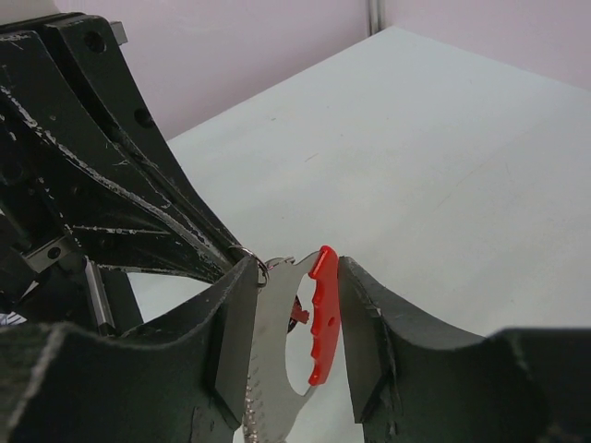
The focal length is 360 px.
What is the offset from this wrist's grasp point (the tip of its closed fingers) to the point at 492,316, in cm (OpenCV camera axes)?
(19.1, 7.4, 20.3)

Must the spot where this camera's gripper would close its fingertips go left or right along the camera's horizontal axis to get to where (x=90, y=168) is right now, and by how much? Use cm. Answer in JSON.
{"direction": "left", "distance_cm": 7.7}

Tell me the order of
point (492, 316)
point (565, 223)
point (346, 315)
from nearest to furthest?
point (346, 315) < point (492, 316) < point (565, 223)

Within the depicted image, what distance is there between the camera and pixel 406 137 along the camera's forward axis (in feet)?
1.787

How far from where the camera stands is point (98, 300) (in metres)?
0.461

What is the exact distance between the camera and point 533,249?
15.27 inches

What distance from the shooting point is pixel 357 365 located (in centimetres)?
9.7

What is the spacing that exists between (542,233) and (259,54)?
0.601 metres

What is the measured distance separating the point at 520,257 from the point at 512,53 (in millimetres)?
413

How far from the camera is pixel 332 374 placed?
1.142 feet

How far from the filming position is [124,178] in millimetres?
140

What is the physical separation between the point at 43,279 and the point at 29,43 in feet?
1.233

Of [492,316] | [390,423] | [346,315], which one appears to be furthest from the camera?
[492,316]

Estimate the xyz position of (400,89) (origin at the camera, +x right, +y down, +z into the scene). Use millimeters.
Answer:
(176, -235, 629)

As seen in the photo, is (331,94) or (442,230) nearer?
(442,230)

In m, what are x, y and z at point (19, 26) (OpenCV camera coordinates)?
(-0.101, -0.072, 0.130)

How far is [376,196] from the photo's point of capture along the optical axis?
1.582 ft

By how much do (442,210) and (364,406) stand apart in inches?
15.67

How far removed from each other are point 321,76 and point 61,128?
0.651 m

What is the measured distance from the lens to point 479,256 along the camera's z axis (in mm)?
397

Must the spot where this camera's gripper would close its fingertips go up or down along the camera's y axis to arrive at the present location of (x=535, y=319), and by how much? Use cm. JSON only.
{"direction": "down", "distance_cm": 7.5}

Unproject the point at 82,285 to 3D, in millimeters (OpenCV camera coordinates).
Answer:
(-287, 82, 473)

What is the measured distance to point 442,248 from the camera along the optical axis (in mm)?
412

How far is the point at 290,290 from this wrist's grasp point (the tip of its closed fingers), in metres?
0.030

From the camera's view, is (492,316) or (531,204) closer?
(492,316)

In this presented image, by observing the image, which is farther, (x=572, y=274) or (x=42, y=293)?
(x=42, y=293)

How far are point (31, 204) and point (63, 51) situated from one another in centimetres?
6.9
